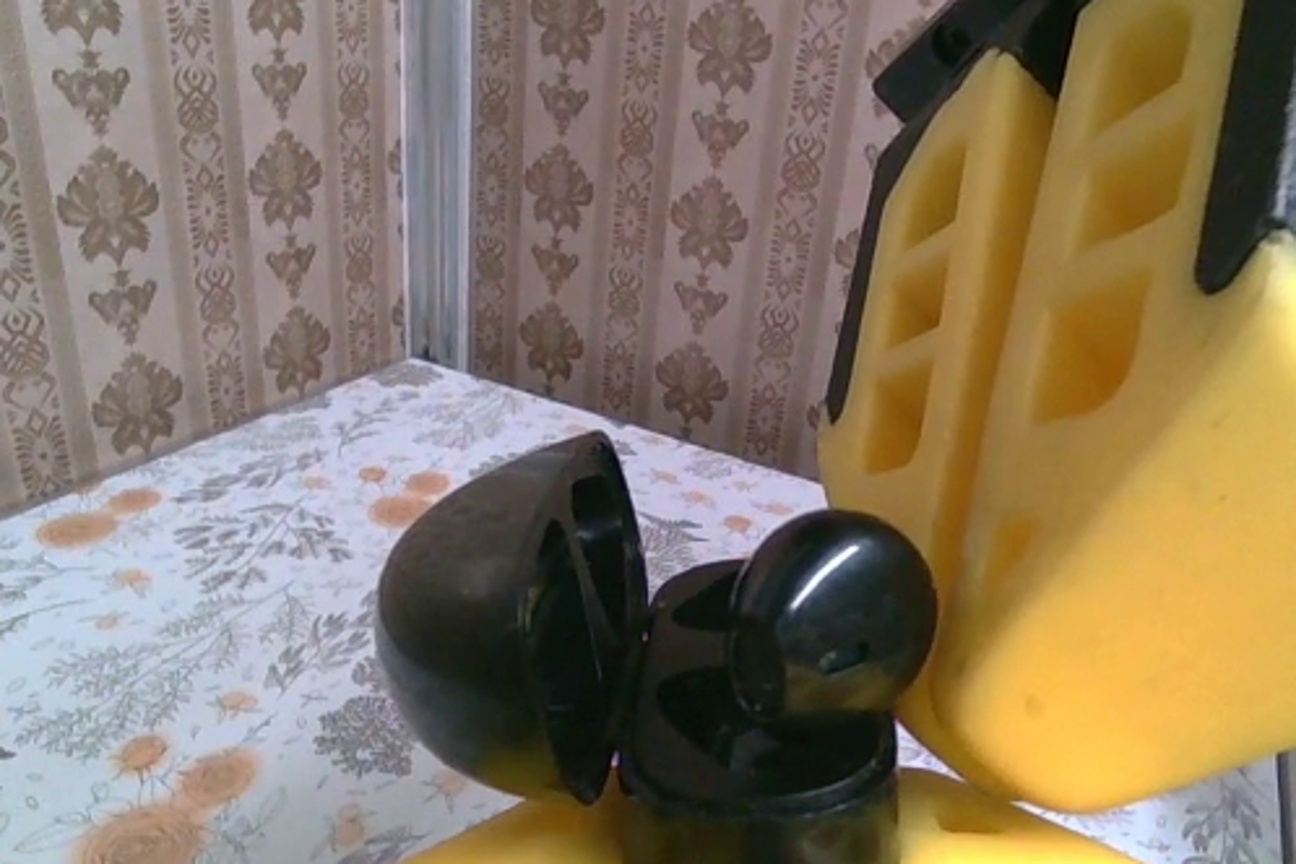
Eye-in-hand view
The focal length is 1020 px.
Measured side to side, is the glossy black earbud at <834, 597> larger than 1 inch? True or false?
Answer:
false
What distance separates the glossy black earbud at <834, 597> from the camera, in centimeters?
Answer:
about 6.8 centimeters
